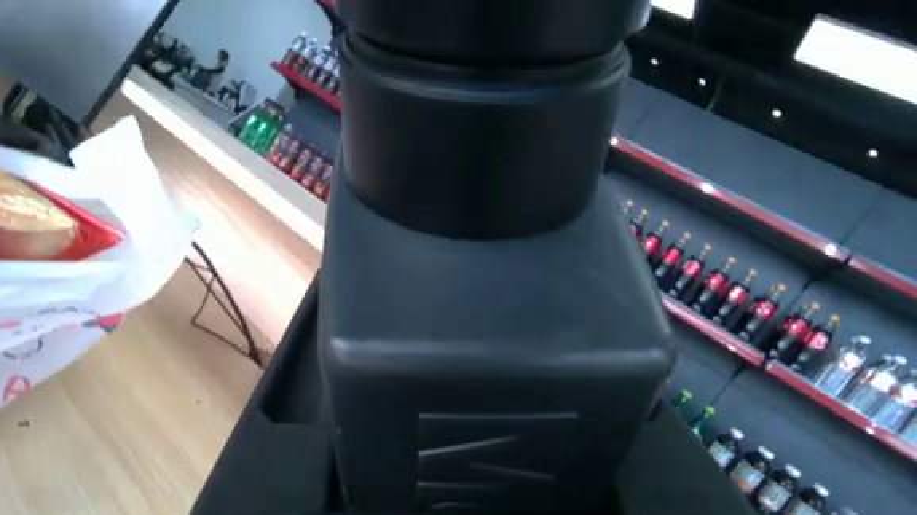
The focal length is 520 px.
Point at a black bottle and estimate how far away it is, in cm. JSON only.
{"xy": [713, 287], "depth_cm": 158.1}
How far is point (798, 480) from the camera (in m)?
1.451
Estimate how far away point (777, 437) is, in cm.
160.8
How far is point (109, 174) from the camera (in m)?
0.331
